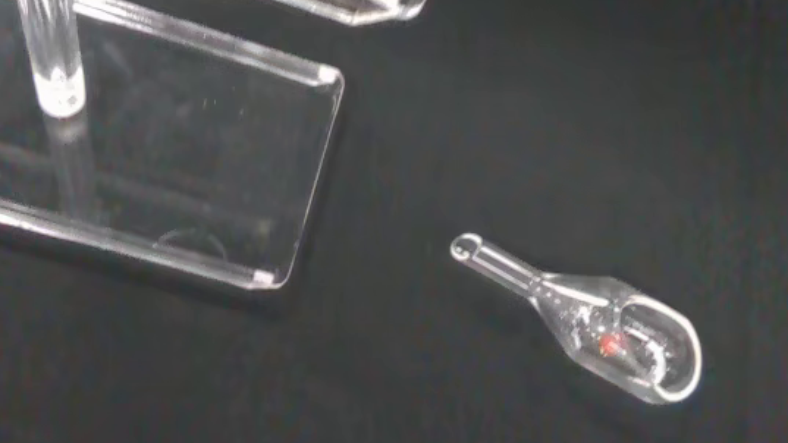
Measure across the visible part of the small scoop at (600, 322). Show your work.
Physical size ~ 10.9 cm
Endpoints: (455, 238), (699, 379)
Apparent size = sqrt((699 - 455)**2 + (379 - 238)**2) = 282 px
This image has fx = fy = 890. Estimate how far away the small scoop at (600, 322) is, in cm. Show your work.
Distance = focal length * physical size / apparent size = 890 * 10.9 / 282 = 34.4 cm
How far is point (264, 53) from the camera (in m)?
0.377
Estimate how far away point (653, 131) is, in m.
0.415
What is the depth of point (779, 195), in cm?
41.9
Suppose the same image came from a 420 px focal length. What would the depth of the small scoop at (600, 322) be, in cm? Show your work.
Distance = focal length * physical size / apparent size = 420 * 10.9 / 282 = 16.2 cm
